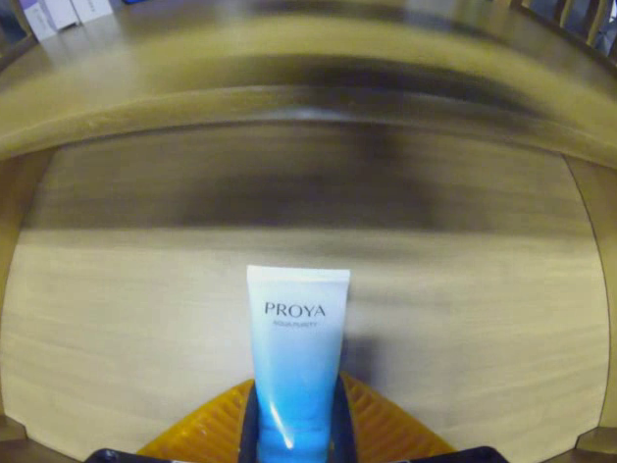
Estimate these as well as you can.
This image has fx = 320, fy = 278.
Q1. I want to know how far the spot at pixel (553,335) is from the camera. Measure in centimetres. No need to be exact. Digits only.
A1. 15

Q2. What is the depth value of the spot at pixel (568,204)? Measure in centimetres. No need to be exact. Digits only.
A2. 20

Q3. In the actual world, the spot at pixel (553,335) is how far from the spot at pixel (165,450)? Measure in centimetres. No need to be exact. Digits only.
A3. 23

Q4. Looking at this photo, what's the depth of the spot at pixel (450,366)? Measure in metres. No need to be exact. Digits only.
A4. 0.14

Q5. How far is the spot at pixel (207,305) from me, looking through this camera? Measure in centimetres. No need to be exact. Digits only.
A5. 15

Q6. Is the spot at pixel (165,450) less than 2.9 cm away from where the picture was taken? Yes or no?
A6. no

